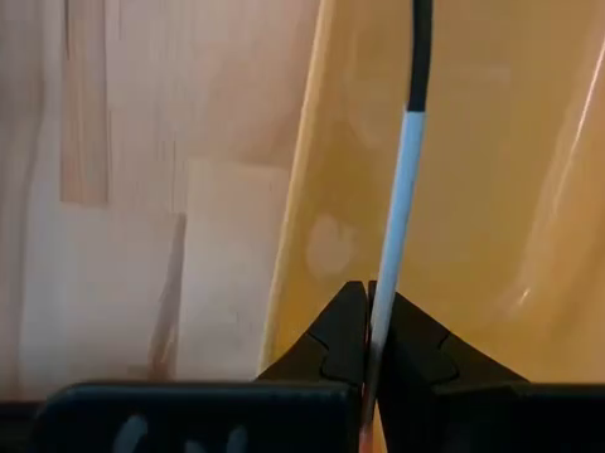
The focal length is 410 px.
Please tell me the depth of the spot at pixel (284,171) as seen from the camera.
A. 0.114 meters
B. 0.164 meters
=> B
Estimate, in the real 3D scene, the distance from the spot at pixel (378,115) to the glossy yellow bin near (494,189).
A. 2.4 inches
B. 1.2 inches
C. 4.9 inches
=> A
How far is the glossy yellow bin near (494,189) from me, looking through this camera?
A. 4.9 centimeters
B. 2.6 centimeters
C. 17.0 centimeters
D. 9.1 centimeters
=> C
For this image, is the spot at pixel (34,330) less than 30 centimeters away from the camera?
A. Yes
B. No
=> A
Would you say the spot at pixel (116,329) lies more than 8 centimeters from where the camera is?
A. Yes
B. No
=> A
